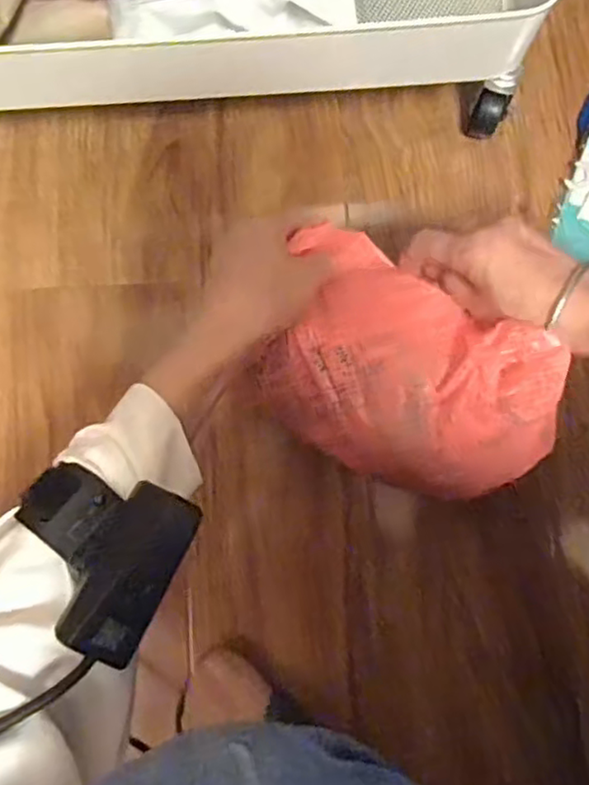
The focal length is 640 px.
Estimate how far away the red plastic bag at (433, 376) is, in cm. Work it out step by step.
Edges: (288, 243), (562, 394)
Actual size: about 18.2 cm
Apparent size = sqrt((562 - 288)^2 + (394 - 243)^2) = 313 px
Distance = focal length * actual size / apparent size = 640 * 18.2 / 313 = 37.2 cm
